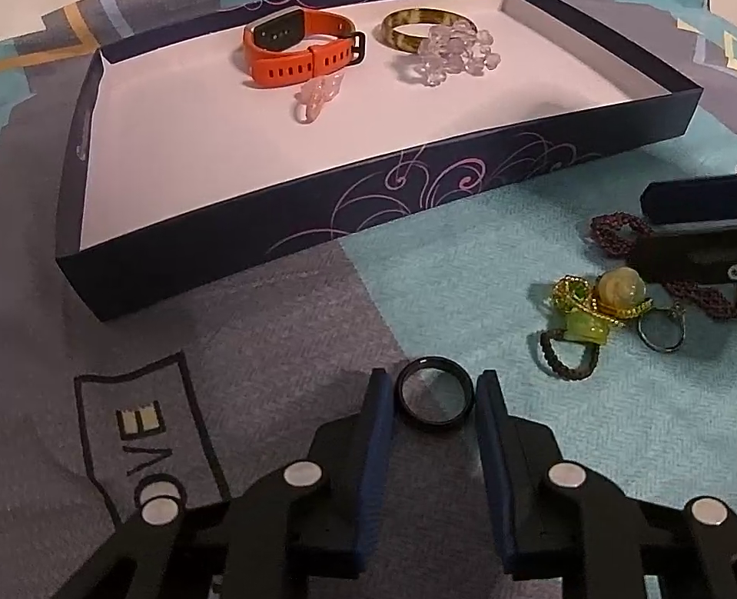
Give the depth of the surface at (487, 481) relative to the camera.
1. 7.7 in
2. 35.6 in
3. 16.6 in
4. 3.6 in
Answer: 4.
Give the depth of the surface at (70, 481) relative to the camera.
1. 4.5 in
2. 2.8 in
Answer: 1.
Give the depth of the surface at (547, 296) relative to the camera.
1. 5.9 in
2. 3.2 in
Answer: 1.
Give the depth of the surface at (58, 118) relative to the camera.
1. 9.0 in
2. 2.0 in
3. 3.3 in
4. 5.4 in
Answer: 1.
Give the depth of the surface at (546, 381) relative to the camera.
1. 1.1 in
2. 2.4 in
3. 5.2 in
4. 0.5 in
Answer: 3.
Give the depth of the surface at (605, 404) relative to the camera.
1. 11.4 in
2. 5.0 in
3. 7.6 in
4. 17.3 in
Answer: 2.
